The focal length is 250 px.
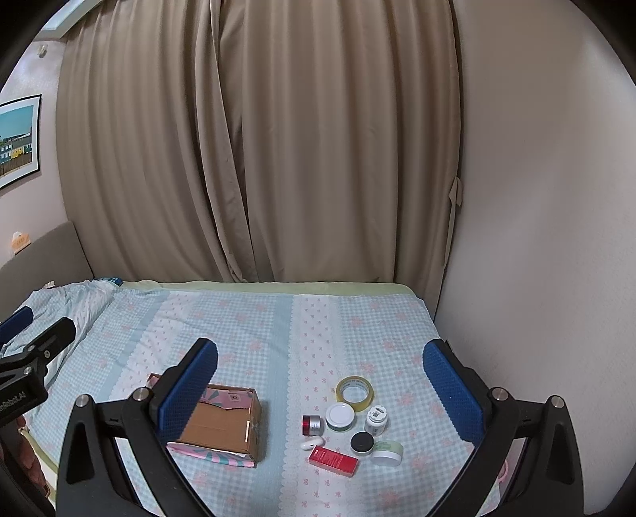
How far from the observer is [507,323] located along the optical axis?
1.854 ft

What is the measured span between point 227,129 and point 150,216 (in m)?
0.544

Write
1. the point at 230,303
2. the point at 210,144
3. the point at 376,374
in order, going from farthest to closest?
the point at 230,303, the point at 210,144, the point at 376,374

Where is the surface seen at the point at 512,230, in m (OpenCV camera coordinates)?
(0.563, -0.121, 0.534)

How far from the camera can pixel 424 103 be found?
2.053ft

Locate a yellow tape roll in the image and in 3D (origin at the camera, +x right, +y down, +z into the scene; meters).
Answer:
(354, 388), at (0.101, 0.325, 0.620)

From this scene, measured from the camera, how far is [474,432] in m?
0.059

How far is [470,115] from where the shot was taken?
0.605 meters

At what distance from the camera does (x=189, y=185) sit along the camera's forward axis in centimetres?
83.7

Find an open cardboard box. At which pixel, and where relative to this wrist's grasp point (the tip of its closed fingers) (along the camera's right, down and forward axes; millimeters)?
(225, 427), offset (-243, 369, 380)

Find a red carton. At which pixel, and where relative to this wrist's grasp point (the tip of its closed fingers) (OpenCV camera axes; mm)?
(333,461), offset (31, 377, 285)

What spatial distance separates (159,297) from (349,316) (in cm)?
86.2

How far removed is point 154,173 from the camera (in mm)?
810

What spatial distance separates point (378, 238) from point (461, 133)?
0.566 m

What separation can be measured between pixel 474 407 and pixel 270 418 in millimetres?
610

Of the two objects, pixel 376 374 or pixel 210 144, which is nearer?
pixel 376 374

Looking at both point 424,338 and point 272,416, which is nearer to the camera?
point 272,416

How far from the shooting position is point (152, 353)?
68.5 centimetres

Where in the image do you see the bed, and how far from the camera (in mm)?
(258,330), 814 mm

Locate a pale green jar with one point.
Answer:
[388,453]

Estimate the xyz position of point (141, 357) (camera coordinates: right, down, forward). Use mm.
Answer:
(-634, 305, 662)

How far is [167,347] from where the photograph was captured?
71.7cm

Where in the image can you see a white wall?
(537, 238)
